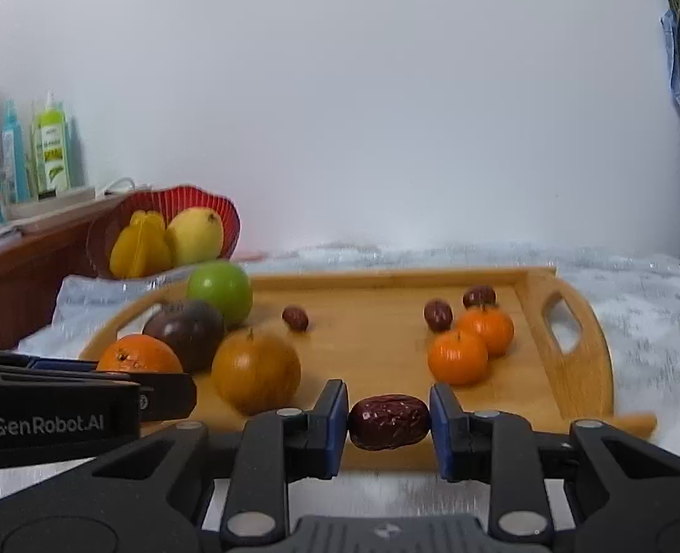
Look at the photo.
**Question:** Tell me the distance between the date at pixel (388, 420) and the spot at pixel (643, 276).
**Answer:** Around 48.6 cm

**Question:** So which is further, the spot at pixel (643, 276) or the date at pixel (388, 420)?
**Answer:** The spot at pixel (643, 276)

**Question:** Which of the spot at pixel (120, 55) and the spot at pixel (609, 155) is the camera farther from?
**Answer:** The spot at pixel (120, 55)

**Question:** What depth does the camera see the spot at pixel (357, 254) at?
**Answer:** Around 69.2 cm

**Question:** please estimate depth for the spot at pixel (640, 205)
**Answer:** Around 64.2 cm

**Question:** Depth-wise, which is further back, the spot at pixel (628, 52) or the spot at pixel (206, 125)?
**Answer:** The spot at pixel (206, 125)

